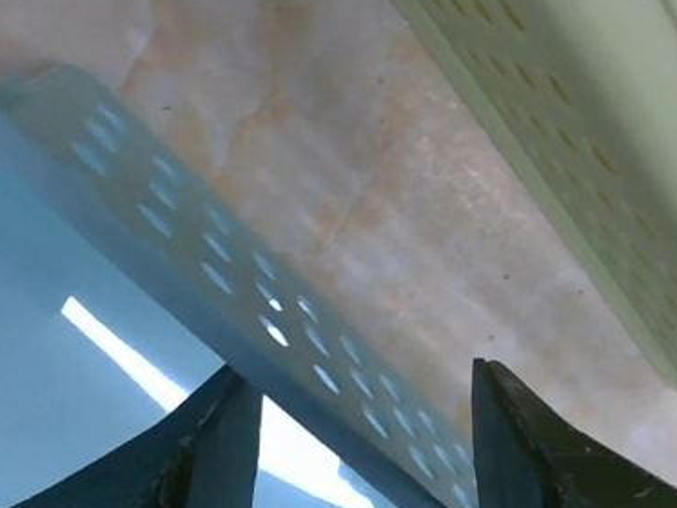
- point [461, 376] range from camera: 0.218 meters
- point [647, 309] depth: 0.191 meters
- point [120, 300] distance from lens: 0.200 meters
